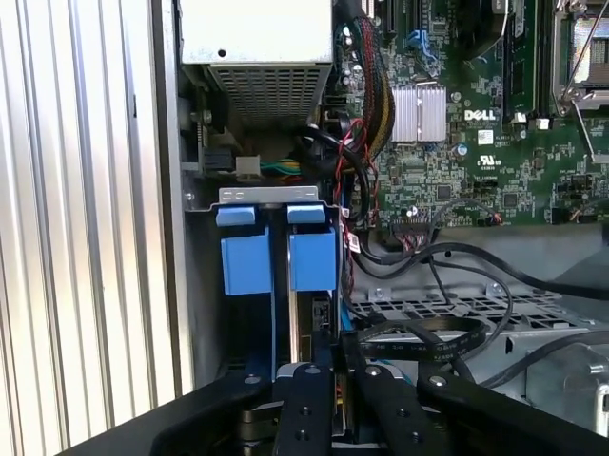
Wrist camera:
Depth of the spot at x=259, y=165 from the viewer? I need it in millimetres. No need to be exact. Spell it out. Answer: Two hundred twenty-one millimetres
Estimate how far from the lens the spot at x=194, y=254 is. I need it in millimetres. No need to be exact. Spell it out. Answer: One hundred seventy-one millimetres
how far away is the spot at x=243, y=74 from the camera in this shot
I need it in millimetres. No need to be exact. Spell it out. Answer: One hundred sixty-six millimetres
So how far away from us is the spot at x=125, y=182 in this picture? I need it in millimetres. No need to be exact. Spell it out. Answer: Three hundred seventeen millimetres
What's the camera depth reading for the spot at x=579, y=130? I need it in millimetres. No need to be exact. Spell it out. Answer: Three hundred fifteen millimetres
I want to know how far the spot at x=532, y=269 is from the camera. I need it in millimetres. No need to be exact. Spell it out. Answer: Three hundred thirty-five millimetres
